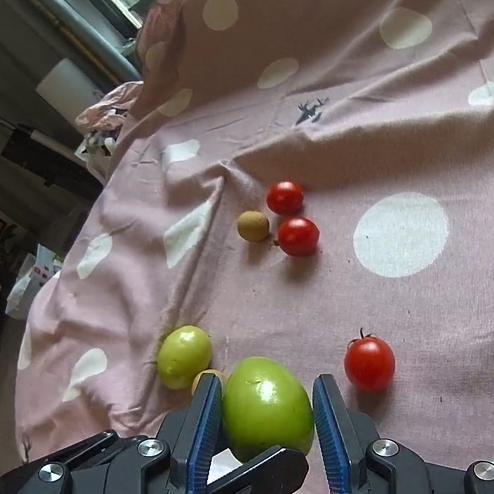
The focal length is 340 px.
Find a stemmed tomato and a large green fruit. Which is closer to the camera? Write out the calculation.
Stemmed tomato: pixel (370, 364), depth ≈ 16.5 cm
Large green fruit: pixel (267, 415), depth ≈ 10.7 cm
Compare the depths: 10.7 < 16.5
Answer: large green fruit
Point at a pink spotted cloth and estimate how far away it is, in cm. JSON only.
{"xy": [464, 338], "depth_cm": 16.0}
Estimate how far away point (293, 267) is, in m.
0.25
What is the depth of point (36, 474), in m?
0.06
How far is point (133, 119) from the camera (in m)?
0.55
